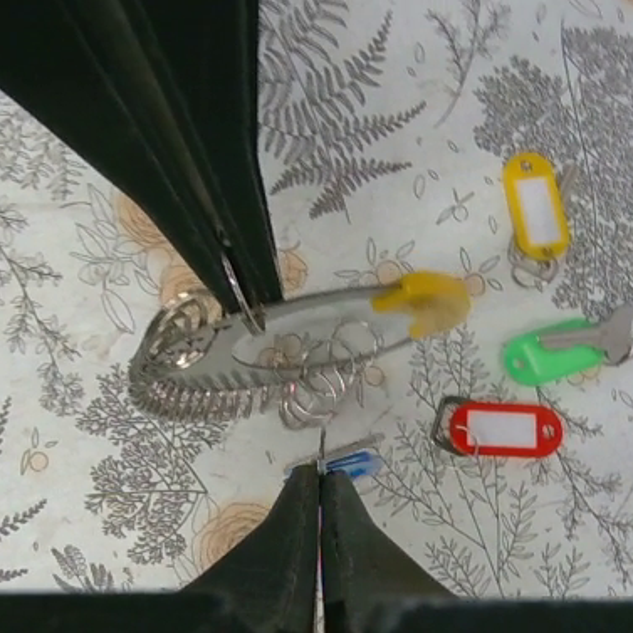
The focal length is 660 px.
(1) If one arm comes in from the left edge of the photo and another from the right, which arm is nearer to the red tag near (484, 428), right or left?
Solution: Right.
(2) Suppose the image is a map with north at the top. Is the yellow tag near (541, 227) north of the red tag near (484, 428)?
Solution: Yes.
